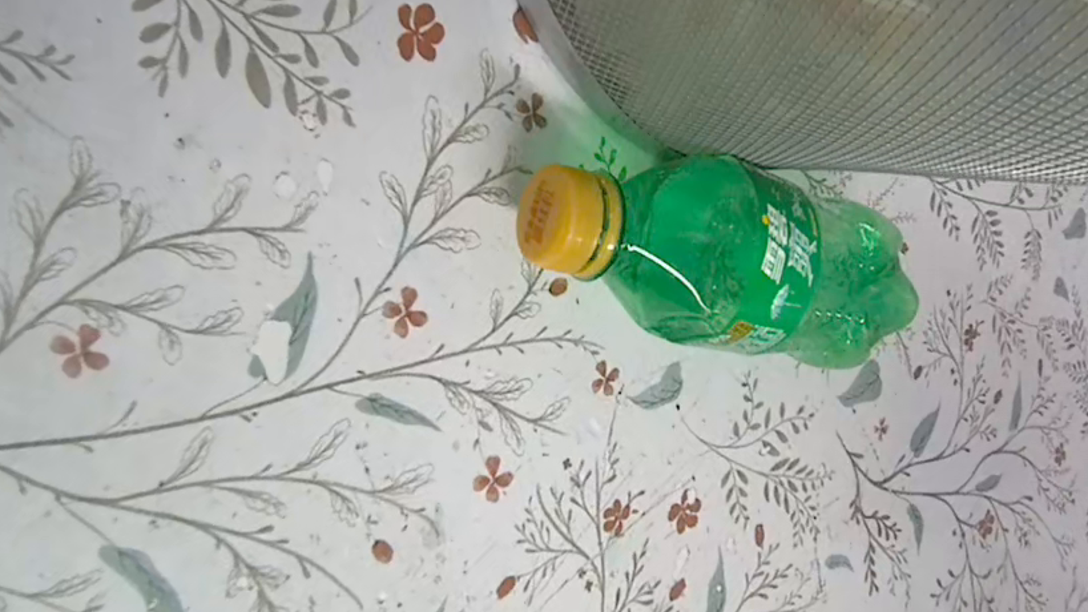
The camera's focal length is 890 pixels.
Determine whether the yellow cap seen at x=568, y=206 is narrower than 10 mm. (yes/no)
no
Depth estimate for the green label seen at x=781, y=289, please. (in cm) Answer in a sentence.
In camera coordinates, the green label seen at x=781, y=289 has a depth of 29.1 cm.
